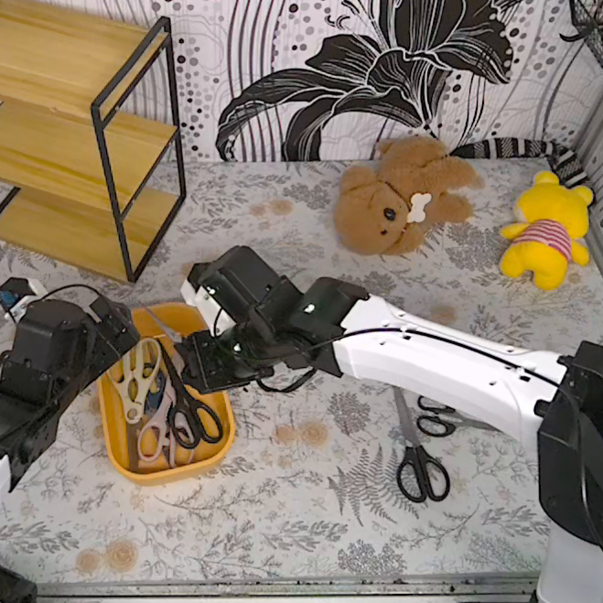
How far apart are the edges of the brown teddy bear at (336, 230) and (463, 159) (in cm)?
23.1
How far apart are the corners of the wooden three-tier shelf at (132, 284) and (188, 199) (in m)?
0.208
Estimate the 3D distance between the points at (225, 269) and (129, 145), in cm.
43.4
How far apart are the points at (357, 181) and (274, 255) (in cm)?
18.1
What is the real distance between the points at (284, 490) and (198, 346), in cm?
27.3
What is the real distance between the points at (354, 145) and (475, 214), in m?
0.248
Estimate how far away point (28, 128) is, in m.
1.043
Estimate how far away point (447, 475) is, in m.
0.868
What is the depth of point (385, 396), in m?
0.947
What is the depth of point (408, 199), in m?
1.061
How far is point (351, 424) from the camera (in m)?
0.923
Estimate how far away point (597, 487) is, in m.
0.452
